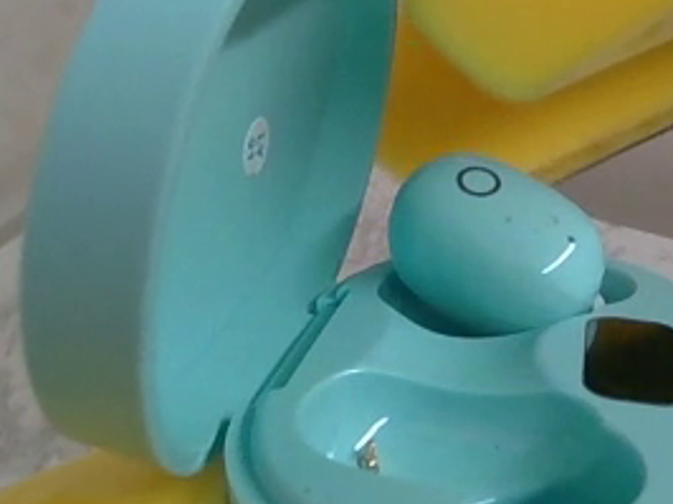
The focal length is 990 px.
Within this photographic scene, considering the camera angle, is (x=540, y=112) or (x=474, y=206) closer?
(x=474, y=206)

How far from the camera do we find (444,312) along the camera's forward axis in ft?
0.291

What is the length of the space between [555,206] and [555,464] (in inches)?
1.05

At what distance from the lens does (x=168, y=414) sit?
6.7 centimetres

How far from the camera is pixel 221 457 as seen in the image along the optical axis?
0.075 metres

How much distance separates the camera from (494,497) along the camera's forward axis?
7.1 centimetres

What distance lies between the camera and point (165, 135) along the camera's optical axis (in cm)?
5.3

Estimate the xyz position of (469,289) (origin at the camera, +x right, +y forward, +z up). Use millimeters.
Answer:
(12, 87, -3)

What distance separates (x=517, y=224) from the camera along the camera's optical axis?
0.285 feet

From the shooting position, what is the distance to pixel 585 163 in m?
0.127

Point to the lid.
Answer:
[193, 188]

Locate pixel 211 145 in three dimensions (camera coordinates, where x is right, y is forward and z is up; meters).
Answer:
(-0.009, 0.073, 0.008)

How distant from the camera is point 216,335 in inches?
3.06

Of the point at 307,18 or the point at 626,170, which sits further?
the point at 626,170

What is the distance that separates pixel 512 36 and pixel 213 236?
31mm

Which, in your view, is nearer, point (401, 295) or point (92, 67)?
point (92, 67)

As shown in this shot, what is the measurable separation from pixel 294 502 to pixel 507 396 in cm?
2.0
